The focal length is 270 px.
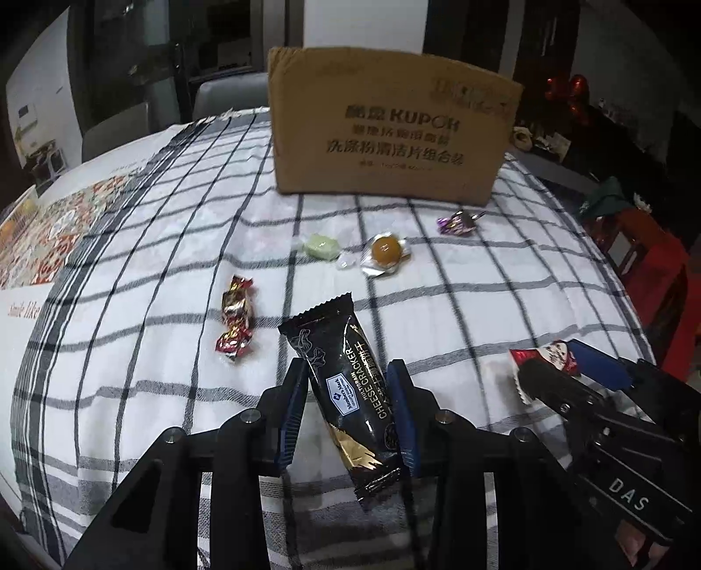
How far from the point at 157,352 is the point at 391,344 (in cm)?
15.8

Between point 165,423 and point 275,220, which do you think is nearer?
point 165,423

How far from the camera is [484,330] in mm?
171

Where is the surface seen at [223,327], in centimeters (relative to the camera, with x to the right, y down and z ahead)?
(-8.0, 1.9, 16.0)

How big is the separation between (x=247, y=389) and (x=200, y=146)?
463mm

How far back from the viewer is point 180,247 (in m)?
0.211

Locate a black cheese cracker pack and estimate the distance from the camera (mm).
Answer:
(345, 386), 113 mm

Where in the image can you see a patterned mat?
(52, 223)

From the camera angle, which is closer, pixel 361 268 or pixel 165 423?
pixel 165 423

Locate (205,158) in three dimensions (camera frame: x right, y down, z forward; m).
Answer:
(-0.222, -0.218, 0.339)

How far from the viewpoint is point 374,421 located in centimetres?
10.5

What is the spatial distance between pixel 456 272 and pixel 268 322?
14.8cm

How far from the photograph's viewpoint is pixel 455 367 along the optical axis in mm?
154

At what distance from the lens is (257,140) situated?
0.378 m

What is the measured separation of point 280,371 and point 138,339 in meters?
0.114

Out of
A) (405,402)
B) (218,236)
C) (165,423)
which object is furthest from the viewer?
(218,236)

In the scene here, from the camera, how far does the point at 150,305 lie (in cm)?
17.1

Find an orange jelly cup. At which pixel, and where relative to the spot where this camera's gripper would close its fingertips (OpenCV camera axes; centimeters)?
(385, 252), offset (2.9, -6.9, 6.6)

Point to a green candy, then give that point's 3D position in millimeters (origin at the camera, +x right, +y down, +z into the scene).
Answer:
(321,246), at (-19, -39, 202)

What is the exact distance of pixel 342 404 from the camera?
11.0 centimetres

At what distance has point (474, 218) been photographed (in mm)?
250

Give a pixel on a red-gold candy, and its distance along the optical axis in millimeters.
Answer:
(236, 316), 154 millimeters
